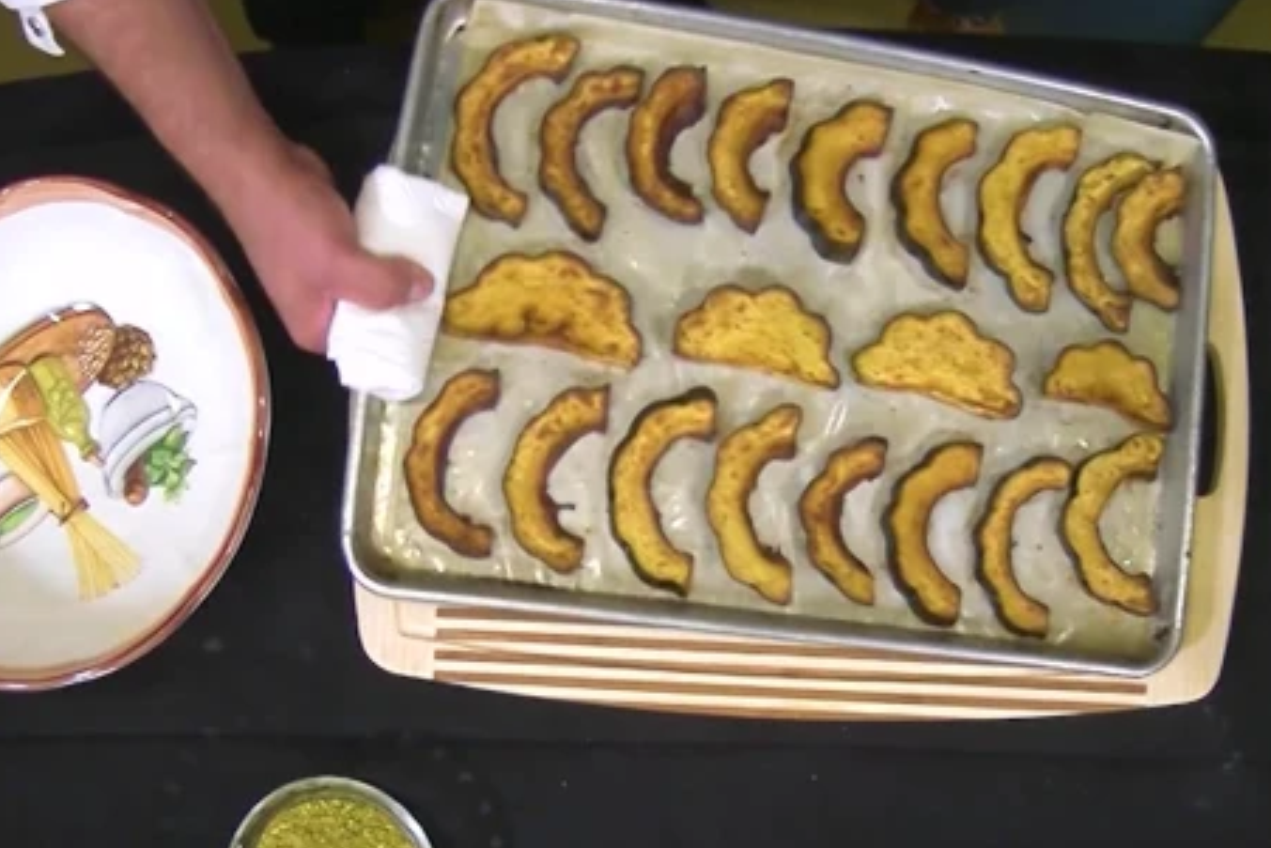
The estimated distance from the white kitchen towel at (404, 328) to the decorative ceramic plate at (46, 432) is 0.231 m.
